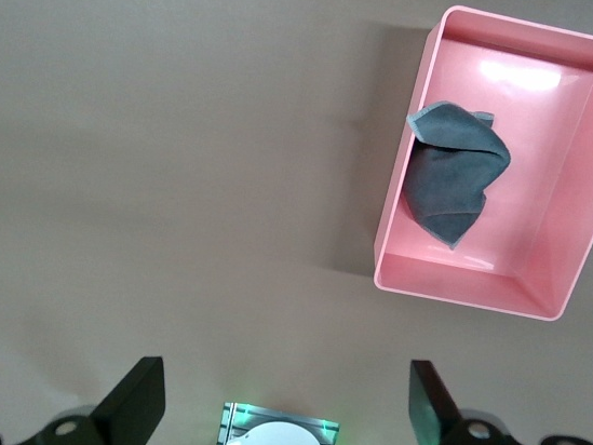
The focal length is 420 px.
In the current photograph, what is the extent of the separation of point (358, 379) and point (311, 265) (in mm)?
212

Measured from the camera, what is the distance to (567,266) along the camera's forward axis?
492 millimetres

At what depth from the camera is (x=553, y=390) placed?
64.7 cm

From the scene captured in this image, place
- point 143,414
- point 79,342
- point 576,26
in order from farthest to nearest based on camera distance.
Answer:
point 79,342 > point 576,26 > point 143,414

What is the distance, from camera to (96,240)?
619 millimetres

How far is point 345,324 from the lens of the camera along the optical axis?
2.086 ft

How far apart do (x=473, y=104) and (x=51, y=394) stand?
2.609ft

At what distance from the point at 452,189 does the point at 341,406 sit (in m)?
0.411

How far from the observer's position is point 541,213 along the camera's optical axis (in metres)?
0.559

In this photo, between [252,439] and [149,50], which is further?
[252,439]

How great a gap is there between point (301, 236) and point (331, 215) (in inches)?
2.02

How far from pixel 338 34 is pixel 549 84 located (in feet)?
0.899

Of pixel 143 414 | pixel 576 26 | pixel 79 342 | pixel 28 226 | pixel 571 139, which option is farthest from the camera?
pixel 79 342

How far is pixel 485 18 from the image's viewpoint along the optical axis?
41.2cm

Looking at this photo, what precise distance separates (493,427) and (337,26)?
0.498 metres

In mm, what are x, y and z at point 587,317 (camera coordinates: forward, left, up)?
(603, -437, -142)

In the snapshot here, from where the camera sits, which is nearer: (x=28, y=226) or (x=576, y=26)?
(x=576, y=26)

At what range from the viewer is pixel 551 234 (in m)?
0.536

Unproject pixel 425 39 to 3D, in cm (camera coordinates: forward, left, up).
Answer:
(50.3, -15.9, 22.6)

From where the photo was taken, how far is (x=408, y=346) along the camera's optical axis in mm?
640

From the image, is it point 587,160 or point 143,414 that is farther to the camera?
point 587,160

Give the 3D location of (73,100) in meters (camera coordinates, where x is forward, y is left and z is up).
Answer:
(0.557, 0.291, 0.160)

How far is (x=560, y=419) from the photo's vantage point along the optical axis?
664mm
